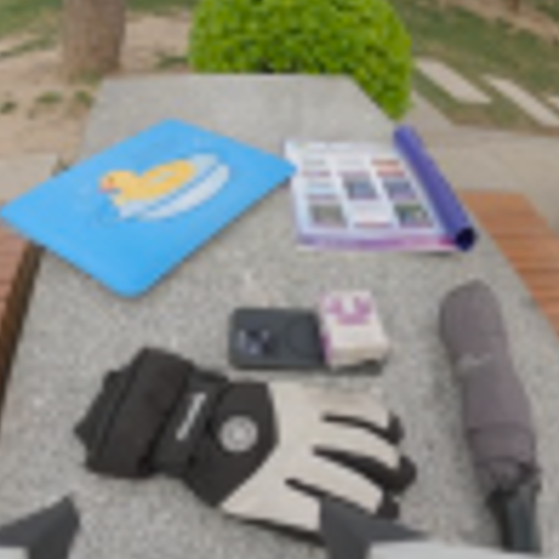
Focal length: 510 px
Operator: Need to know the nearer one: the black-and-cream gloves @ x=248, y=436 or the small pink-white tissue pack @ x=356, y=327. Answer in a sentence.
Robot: When the black-and-cream gloves @ x=248, y=436 and the small pink-white tissue pack @ x=356, y=327 are compared by distance to the camera, the closer is the black-and-cream gloves.
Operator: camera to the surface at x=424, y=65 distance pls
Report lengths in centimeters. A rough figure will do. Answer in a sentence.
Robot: The estimated depth of the surface at x=424, y=65 from the camera is 355 cm.
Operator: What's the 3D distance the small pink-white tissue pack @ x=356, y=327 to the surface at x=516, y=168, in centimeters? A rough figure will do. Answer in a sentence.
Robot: The distance from the small pink-white tissue pack @ x=356, y=327 to the surface at x=516, y=168 is 267 cm.
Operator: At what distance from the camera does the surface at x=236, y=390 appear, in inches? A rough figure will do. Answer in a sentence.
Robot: The range from the camera to the surface at x=236, y=390 is 15 in.
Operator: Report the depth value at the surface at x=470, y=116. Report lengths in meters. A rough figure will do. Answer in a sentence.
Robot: The surface at x=470, y=116 appears at a camera distance of 3.06 m.
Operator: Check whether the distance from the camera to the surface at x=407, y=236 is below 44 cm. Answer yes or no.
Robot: no
